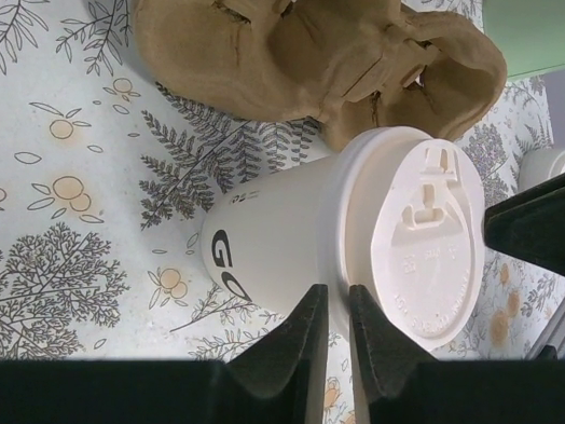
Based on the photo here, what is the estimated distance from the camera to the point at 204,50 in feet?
0.75

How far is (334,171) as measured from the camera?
15.8 centimetres

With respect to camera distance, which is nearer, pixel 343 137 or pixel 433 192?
pixel 433 192

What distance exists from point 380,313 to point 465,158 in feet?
0.29

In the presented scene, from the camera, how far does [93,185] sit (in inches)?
8.35

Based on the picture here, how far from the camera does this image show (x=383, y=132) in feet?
0.53

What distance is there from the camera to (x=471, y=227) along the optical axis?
0.18 m

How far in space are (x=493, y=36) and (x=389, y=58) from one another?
270 millimetres

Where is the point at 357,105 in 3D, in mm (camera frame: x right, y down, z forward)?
(49, -68, 296)

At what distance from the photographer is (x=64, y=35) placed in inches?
8.18

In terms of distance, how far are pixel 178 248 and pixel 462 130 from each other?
0.20 m

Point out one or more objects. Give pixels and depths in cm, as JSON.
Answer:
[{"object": "tray", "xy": [318, 41], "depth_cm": 23.8}, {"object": "cup", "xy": [318, 241], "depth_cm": 15.4}]

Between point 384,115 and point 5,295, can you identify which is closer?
point 5,295

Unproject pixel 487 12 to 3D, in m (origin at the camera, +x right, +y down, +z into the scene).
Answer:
(0.203, -0.198, 0.439)

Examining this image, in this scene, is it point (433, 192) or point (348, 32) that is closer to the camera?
point (433, 192)

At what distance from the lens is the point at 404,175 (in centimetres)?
15.3

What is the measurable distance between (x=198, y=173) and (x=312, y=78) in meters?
0.08

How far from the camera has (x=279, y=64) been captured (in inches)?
10.06
